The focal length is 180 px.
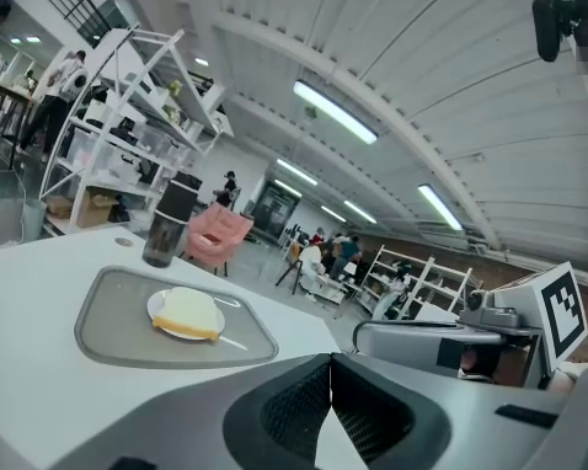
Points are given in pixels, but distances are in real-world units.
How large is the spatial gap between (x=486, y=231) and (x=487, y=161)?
1536mm

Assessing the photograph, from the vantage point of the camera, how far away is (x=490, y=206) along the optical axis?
191.6cm

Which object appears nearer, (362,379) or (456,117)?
(362,379)

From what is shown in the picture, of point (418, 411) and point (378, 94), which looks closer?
point (418, 411)

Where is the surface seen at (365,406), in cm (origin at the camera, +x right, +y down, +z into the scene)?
(2.9, 7.7, 5.9)

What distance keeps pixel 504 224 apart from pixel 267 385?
388.4cm

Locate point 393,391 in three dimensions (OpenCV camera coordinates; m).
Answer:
(0.036, 0.060, 0.050)

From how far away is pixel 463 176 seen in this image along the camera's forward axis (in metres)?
1.938

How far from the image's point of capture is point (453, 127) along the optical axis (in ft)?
4.770

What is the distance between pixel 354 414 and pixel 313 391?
0.98 inches

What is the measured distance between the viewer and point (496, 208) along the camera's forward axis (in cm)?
183.7

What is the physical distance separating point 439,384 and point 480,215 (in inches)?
143.59

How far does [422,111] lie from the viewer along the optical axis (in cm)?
157.8

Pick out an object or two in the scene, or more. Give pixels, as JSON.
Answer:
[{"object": "bread slice", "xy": [188, 315]}]

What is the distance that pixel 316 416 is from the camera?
0.240ft

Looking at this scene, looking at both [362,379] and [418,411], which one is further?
[362,379]

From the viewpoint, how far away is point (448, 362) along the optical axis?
0.271 feet

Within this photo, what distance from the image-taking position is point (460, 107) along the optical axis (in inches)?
46.89
